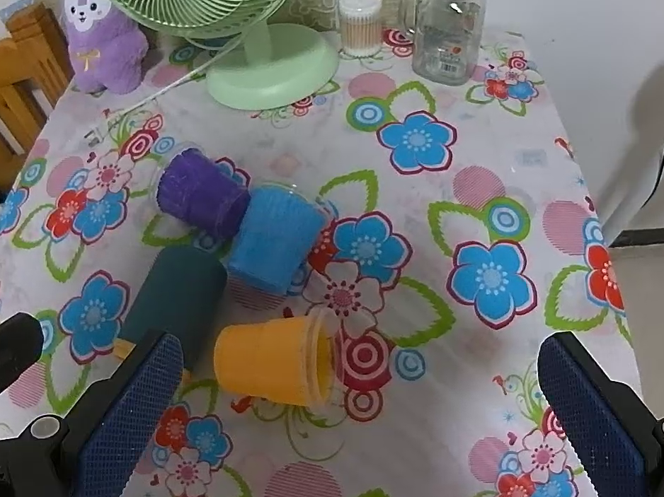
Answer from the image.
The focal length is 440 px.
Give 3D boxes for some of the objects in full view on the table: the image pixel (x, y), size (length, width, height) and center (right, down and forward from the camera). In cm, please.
1. cotton swab container: [292, 361], [8.8, 8.2, 7.5], [-4.2, 7.7, 31.5] cm
2. cotton swab container: [279, 227], [7.8, 6.0, 6.8], [-4.7, 0.2, 36.3] cm

